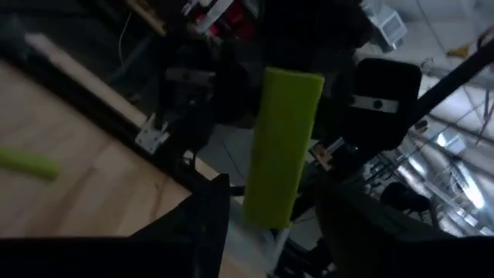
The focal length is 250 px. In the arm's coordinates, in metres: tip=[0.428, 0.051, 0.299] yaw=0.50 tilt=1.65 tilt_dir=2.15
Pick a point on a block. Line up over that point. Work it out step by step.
Block: at (282, 147)
Where the gripper would land: (271, 184)
Gap right in the picture ≈ -0.007 m, ignoring height (the point only appears right of the landing spot because of the viewpoint)
Gap up in the picture ≈ 0.005 m
Picture right, in the arm's axes = (cos(yaw), sin(yaw)) = (cos(0.50), sin(0.50)) = (0.878, 0.479)
Picture up, in the arm's axes = (-sin(yaw), cos(yaw)) = (-0.479, 0.878)
Move = gap right × picture right + gap up × picture up = -0.007 × (0.878, 0.479) + 0.005 × (-0.479, 0.878) = (-0.009, 0.001) m
Target = tip + move = (0.428, 0.051) + (-0.009, 0.001) = (0.419, 0.052) m
Length of the move = √((-0.009)² + 0.001²) = 0.009 m
Already lined up (within 0.02 m)? 0.009 < 0.02, so yes
